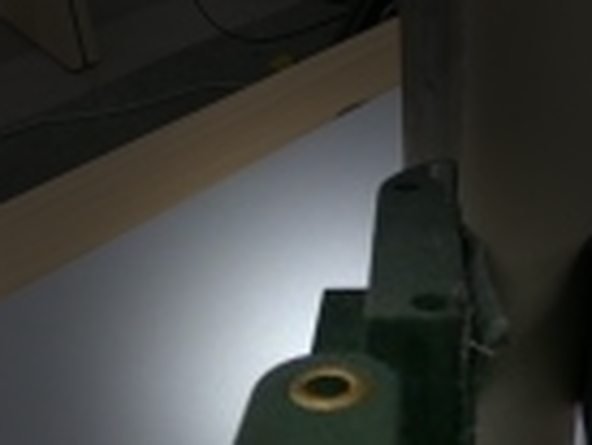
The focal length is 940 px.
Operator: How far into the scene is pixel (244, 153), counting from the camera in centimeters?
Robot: 52.1 centimetres
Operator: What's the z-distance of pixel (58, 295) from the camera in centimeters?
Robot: 42.1 centimetres
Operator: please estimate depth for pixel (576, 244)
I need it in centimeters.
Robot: 9.1 centimetres
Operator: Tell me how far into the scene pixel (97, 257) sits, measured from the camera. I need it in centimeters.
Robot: 43.9 centimetres
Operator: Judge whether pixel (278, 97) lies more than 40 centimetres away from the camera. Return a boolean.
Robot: true
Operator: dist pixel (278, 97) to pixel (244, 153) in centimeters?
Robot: 5.7 centimetres
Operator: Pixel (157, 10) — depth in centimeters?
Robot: 198.8 centimetres
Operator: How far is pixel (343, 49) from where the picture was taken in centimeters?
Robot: 59.8 centimetres
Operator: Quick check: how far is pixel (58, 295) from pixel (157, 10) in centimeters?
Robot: 164.5 centimetres
